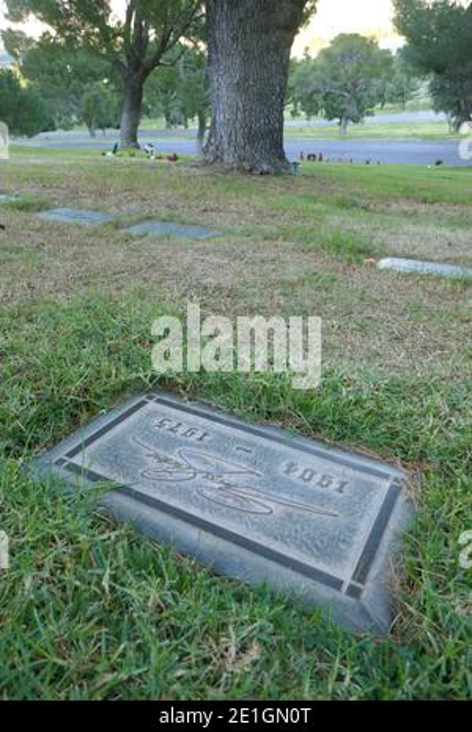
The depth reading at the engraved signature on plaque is 103.4 cm.
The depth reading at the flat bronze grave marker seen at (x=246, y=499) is 102.6 cm.
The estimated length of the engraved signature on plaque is 34.4 cm.
